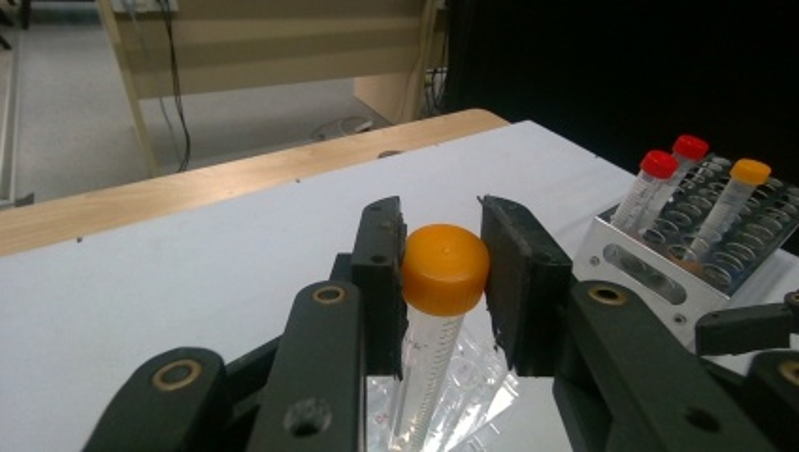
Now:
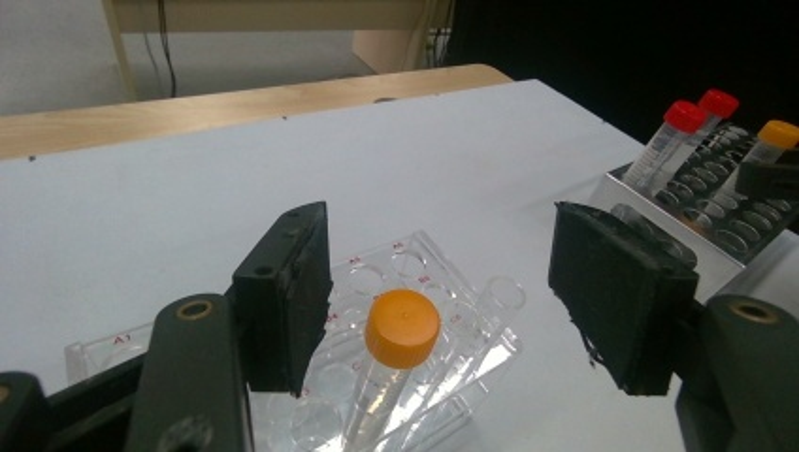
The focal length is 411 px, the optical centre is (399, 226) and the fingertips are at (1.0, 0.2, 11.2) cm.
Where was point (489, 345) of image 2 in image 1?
[494, 391]
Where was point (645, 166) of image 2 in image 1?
[632, 206]
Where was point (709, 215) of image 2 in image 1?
[694, 250]
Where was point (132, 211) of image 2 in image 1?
[169, 283]
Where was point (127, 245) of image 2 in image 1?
[166, 315]
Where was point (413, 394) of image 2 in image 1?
[431, 438]
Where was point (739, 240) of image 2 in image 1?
[723, 272]
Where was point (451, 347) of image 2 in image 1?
[461, 394]
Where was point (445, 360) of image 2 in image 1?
[457, 408]
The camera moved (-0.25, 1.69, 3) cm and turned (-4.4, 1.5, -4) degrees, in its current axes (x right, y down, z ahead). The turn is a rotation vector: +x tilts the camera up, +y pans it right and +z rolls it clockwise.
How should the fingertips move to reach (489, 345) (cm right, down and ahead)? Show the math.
In image 1: (494, 391)
Lens distortion: small
Without the rotation = (494, 391) rotated by (4.4, -1.5, 4) degrees = (470, 360)
Parallax in x = 470 - 489 = -19 px
Pixels from centre = 470 - 399 = 71 px
Depth = (focal length · move right - pixels from centre · move ahead) / parallax = (411 · (-0.25) - 71 · 3) / (-19) = (-102.75 - 213) / (-19) = -315.75 / (-19) = 16.6 cm
Right of the camera = (x - centre x) · depth / focal length = (489 - 399) · 16.6 / 411 = 3.6 cm
Down from the camera = (y - centre y) · depth / focal length = (345 - 226) · 16.6 / 411 = 4.8 cm
Offset = (right, down, depth) - fingertips = (3.6, 4.8, 16.6) - (1.0, 0.2, 11.2) = (2.6, 4.6, 5.4) cm
Between the fingers? no
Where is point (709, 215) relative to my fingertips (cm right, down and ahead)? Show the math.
In image 1: (694, 250)
Lens distortion: small
Without the rotation = (694, 250) rotated by (4.4, -1.5, 4) degrees = (676, 238)
Parallax in x = 676 - 709 = -33 px
Pixels from centre = 676 - 399 = 277 px
Depth = (focal length · move right - pixels from centre · move ahead) / parallax = (411 · (-0.25) - 277 · 3) / (-33) = (-102.75 - 831) / (-33) = -933.75 / (-33) = 28.3 cm
Right of the camera ≈ 21.7 cm
Down from the camera ≈ -0.7 cm
Offset = (right, down, depth) - fingertips = (21.7, -0.7, 28.3) - (1.0, 0.2, 11.2) = (20.7, -0.9, 17.1) cm
Between the fingers? no
